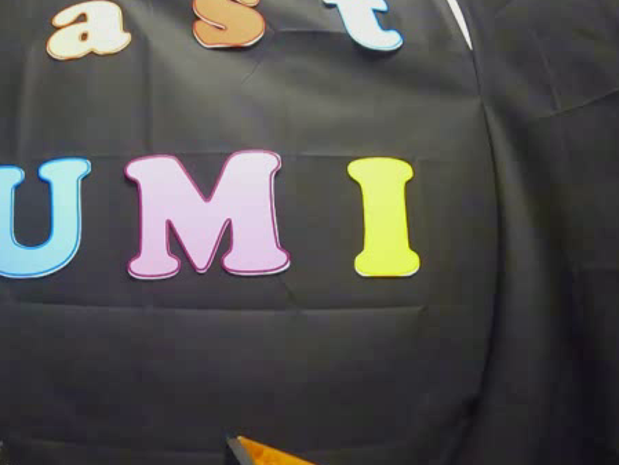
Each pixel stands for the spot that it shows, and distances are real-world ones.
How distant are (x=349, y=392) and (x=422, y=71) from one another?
91.4 centimetres

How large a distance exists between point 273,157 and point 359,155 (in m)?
0.198

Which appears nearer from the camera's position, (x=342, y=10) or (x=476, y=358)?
(x=476, y=358)

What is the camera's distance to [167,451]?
0.824 meters

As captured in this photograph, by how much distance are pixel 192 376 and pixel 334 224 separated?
0.468 m

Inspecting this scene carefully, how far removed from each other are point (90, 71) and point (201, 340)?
32.97 inches

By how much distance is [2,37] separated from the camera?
101.5 cm

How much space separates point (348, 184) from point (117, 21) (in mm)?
828

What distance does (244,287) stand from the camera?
0.914 meters

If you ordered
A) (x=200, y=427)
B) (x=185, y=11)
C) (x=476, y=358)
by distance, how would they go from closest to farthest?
(x=200, y=427)
(x=476, y=358)
(x=185, y=11)

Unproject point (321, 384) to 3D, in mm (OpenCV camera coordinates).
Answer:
(44, 352, 900)

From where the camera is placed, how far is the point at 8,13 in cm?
104.8

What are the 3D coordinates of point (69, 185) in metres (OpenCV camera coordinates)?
(-0.536, -0.131, 0.917)

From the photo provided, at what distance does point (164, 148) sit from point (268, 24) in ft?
1.740

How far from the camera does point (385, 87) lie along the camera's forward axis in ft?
3.639

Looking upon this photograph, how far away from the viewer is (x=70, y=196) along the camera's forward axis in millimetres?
910

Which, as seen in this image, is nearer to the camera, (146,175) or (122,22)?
(146,175)

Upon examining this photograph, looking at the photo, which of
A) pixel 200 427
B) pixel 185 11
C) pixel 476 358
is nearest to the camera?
pixel 200 427

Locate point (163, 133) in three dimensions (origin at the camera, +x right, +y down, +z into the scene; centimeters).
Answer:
(-32.7, -27.0, 99.5)

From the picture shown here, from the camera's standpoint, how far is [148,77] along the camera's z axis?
104.1cm

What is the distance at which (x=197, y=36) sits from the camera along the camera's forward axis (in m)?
1.109

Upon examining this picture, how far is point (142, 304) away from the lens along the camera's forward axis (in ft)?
2.854

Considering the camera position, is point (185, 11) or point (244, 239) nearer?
point (244, 239)
